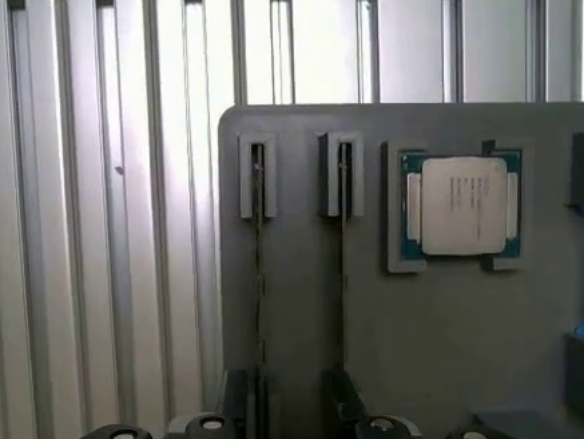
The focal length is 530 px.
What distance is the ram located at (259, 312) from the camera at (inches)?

About 9.4 inches

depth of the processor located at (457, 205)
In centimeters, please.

About 23.4 centimeters

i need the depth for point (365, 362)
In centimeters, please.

About 24.6 centimeters

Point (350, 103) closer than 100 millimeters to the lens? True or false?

False

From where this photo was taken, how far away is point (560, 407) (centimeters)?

About 25.8 centimeters

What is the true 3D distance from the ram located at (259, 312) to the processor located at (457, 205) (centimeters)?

About 9.8 centimeters

